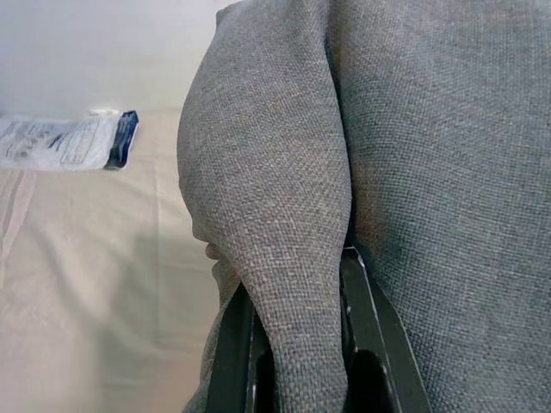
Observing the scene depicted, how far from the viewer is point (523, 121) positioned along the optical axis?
0.099 m

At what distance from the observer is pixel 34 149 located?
706mm

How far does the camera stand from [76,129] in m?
0.756

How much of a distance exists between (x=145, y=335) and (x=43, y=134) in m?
0.551

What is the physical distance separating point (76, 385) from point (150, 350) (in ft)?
0.277

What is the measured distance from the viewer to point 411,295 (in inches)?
3.17

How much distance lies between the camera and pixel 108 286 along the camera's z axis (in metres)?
0.485

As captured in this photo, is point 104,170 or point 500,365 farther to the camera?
point 104,170

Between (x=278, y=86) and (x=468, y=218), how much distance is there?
0.062m

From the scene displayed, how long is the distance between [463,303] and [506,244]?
20 millimetres

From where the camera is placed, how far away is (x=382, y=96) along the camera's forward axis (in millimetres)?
98

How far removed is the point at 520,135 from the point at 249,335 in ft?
0.299

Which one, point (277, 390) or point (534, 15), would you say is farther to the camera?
point (534, 15)

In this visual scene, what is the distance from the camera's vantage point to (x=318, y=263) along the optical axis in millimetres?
72

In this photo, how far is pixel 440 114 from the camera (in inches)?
3.79

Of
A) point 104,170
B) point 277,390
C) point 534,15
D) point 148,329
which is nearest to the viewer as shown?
point 277,390

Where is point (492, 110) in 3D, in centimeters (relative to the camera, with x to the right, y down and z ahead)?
(6.3, -2.8, 10.1)

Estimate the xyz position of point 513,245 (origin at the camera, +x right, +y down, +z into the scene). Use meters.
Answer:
(0.058, 0.009, 0.085)

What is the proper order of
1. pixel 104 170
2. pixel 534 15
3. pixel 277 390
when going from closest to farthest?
1. pixel 277 390
2. pixel 534 15
3. pixel 104 170

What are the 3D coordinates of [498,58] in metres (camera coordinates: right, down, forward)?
(0.069, -0.047, 0.108)

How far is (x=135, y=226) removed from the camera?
1.851ft

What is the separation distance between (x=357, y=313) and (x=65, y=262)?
561mm

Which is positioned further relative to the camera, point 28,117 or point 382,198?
point 28,117
